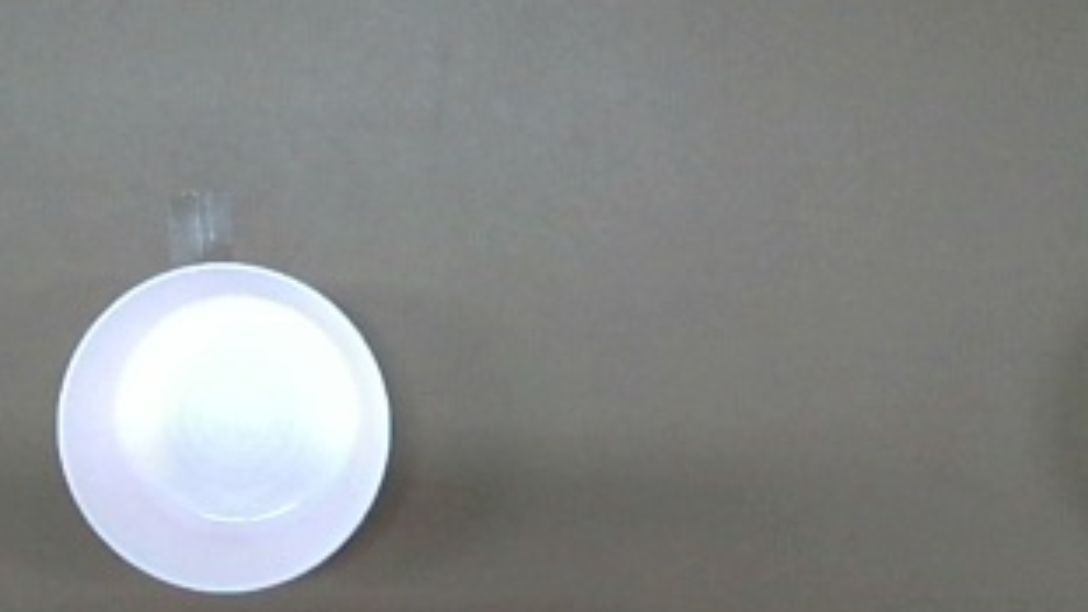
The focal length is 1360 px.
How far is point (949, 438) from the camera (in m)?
0.54
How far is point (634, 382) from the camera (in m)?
0.54
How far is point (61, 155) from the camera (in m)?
0.52
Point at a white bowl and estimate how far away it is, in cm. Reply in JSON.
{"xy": [222, 407], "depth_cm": 52.9}
